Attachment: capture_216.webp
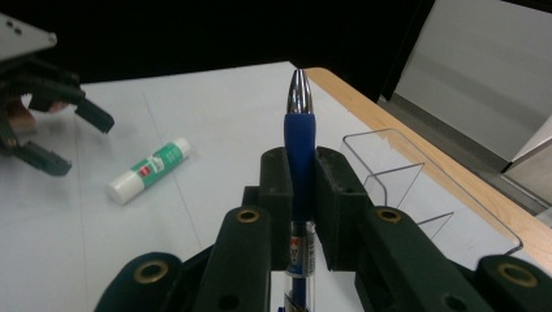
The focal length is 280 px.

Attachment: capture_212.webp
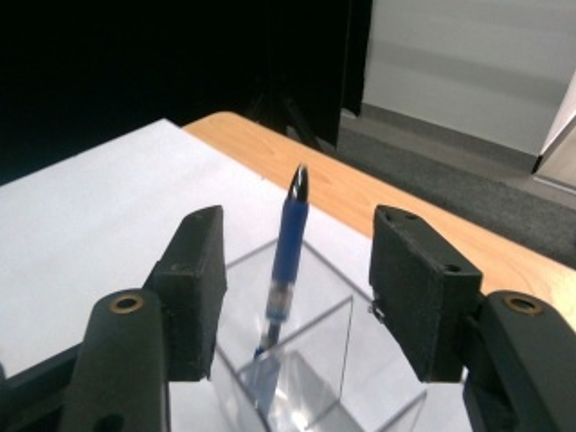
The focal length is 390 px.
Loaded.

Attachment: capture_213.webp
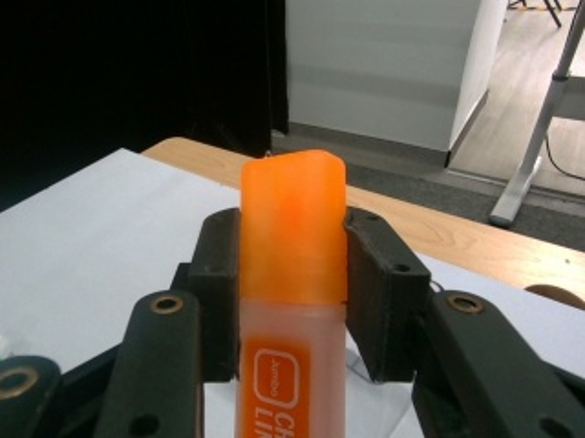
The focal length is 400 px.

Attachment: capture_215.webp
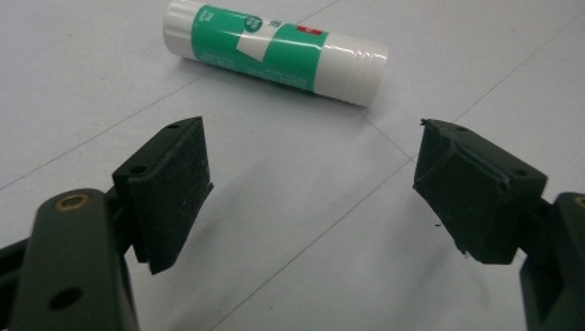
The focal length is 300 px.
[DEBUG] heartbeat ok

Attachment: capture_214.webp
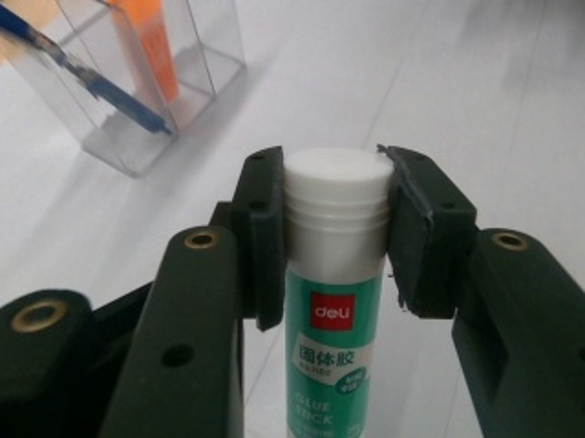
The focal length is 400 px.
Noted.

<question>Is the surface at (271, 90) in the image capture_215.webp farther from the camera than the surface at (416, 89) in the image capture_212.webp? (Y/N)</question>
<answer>N</answer>
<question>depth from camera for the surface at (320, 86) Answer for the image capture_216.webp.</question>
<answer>56.8 cm</answer>
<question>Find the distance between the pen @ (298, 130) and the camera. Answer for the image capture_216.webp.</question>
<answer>9.5 cm</answer>
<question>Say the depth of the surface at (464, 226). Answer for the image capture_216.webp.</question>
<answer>24.8 cm</answer>
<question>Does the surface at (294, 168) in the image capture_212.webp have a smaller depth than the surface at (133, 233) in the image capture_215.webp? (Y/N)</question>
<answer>N</answer>
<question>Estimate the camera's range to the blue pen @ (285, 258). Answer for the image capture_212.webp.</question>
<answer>17.8 cm</answer>
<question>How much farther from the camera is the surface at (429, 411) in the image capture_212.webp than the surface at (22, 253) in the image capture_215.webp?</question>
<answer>16.2 cm</answer>
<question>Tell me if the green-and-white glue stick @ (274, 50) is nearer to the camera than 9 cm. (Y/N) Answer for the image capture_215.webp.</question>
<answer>N</answer>
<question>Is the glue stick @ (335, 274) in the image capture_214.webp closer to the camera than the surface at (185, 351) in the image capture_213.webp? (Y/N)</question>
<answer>N</answer>
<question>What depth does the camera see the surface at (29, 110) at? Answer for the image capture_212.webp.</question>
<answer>75.2 cm</answer>
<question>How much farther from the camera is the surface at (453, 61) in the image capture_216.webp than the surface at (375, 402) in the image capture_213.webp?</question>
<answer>123.9 cm</answer>
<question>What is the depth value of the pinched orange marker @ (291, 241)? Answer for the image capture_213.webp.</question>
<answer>9.3 cm</answer>
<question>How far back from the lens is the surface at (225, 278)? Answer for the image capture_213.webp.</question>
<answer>7.5 cm</answer>
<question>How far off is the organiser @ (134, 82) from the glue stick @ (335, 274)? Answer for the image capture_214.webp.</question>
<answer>18.0 cm</answer>
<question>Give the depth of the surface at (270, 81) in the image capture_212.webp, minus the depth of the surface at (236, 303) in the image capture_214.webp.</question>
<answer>129.0 cm</answer>
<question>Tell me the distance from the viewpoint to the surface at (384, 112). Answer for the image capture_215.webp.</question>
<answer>13.4 cm</answer>
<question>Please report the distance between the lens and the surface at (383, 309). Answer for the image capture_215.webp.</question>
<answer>9.9 cm</answer>
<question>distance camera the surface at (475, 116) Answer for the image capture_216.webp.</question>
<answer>145.5 cm</answer>
